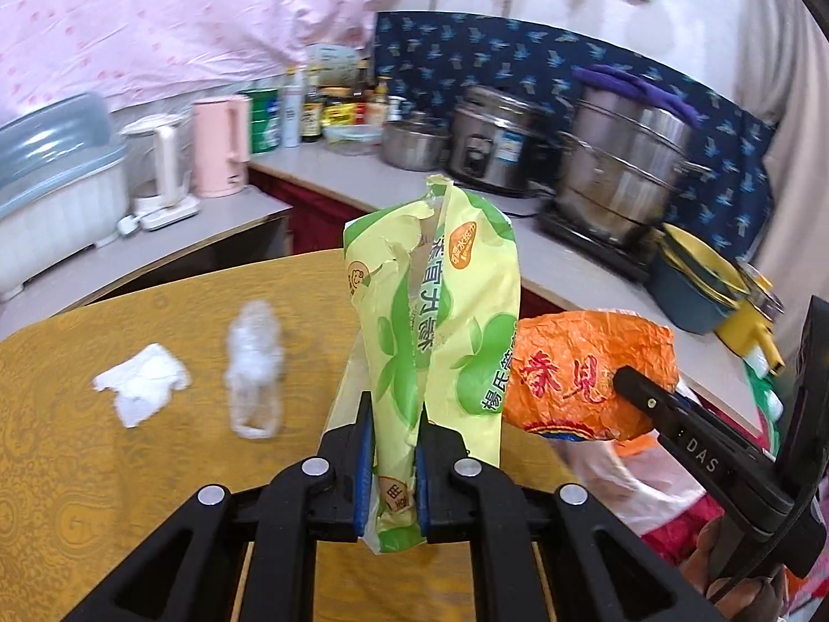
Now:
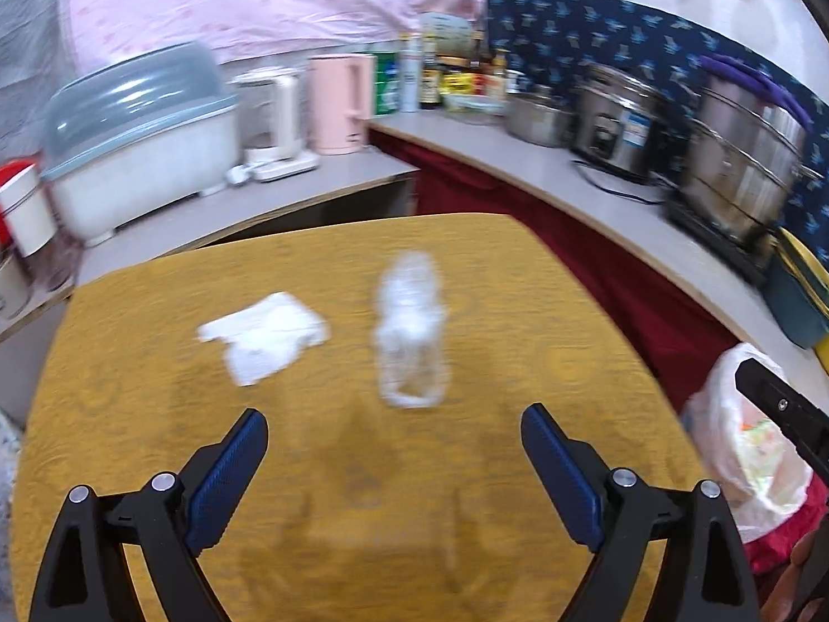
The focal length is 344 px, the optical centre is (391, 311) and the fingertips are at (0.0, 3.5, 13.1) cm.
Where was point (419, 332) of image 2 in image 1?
[257, 374]
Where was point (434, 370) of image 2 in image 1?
[271, 405]
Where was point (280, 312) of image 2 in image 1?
[153, 362]
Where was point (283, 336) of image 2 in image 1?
[156, 383]
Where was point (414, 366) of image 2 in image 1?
[255, 403]
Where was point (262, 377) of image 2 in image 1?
[143, 419]
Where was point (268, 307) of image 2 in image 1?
[144, 358]
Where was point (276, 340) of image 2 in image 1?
[151, 387]
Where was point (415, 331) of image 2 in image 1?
[255, 372]
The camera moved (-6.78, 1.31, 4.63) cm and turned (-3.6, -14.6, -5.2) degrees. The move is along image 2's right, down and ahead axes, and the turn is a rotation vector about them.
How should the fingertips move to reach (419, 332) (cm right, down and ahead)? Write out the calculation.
Match in image 1: (257, 374)
Lens distortion: too large to triangulate
Estimated depth ≈ 27.2 cm
Right of the camera = (x - centre x) · depth / focal length = (419 - 391) · 27.2 / 344 = 2.2 cm
Down from the camera = (y - centre y) · depth / focal length = (332 - 311) · 27.2 / 344 = 1.7 cm
Offset = (right, down, depth) - fingertips = (2.2, 1.7, 27.2) - (0.0, 3.5, 13.1) = (2.2, -1.8, 14.1) cm
Between the fingers? no
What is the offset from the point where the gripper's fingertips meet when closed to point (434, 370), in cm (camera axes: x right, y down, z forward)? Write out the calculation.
Match in image 1: (271, 405)
Lens distortion: too large to triangulate
Estimated depth ≈ 25.2 cm
Right of the camera = (x - centre x) · depth / focal length = (434 - 391) · 25.2 / 344 = 3.1 cm
Down from the camera = (y - centre y) · depth / focal length = (370 - 311) · 25.2 / 344 = 4.3 cm
Offset = (right, down, depth) - fingertips = (3.1, 4.3, 25.2) - (0.0, 3.5, 13.1) = (3.1, 0.8, 12.1) cm
Between the fingers? no
